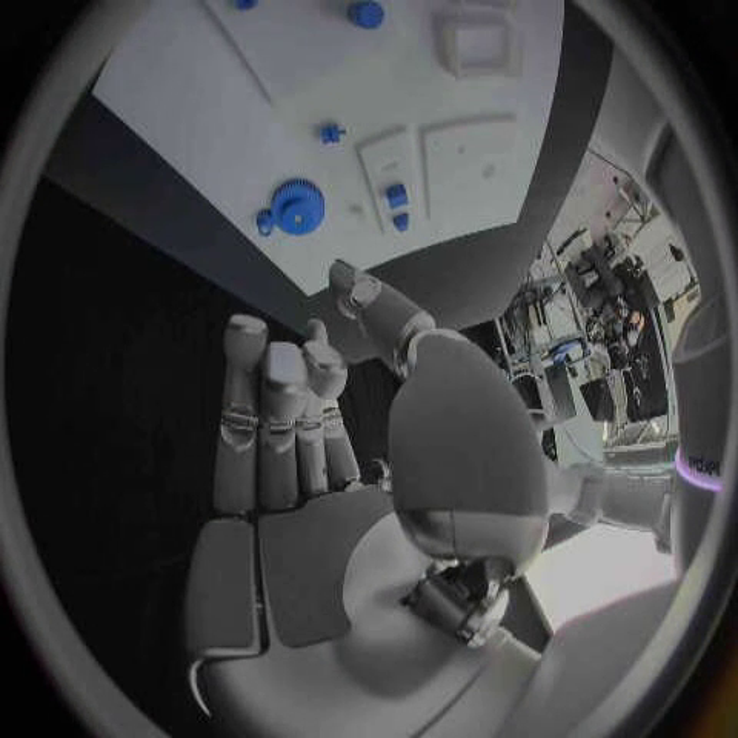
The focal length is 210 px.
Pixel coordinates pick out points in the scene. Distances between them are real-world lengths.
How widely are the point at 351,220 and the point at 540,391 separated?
140.4 centimetres

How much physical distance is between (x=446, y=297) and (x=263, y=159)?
451 millimetres

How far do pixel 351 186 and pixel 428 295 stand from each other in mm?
311

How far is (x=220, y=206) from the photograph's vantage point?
17.3 cm

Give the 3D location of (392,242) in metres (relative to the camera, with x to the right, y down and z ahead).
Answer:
(0.045, -0.155, 0.293)

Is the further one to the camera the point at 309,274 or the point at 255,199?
the point at 309,274

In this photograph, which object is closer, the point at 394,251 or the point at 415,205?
the point at 415,205

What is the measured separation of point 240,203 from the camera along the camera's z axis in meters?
0.18

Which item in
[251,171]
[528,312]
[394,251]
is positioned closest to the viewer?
[251,171]

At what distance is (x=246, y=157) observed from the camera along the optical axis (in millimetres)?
140

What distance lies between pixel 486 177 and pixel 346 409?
130.2cm

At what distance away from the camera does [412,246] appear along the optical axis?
308 millimetres

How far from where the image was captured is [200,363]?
483 millimetres

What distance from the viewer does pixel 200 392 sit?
1.585 ft

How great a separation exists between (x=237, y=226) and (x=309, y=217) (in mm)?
95

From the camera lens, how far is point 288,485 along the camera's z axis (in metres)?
0.08

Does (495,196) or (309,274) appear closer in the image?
(495,196)

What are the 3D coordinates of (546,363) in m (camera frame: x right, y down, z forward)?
(1.324, -0.031, 1.152)

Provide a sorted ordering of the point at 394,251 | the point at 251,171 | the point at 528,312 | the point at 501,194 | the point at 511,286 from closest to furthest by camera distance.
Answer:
1. the point at 251,171
2. the point at 501,194
3. the point at 394,251
4. the point at 511,286
5. the point at 528,312

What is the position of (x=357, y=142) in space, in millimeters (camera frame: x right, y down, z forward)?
(-6, -178, 156)

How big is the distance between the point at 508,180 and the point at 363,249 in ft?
0.74

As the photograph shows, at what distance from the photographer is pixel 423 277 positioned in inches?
15.47

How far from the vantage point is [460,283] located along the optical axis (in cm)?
43.0
